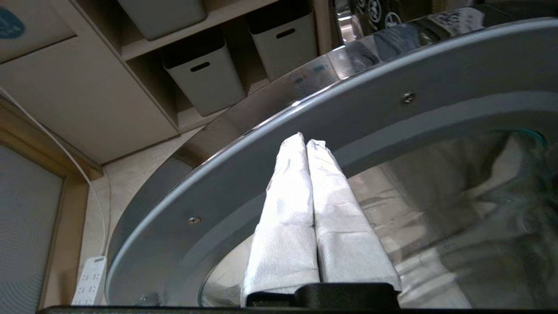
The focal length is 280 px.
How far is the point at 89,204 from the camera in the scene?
1.191 m

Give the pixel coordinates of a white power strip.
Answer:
(89,279)
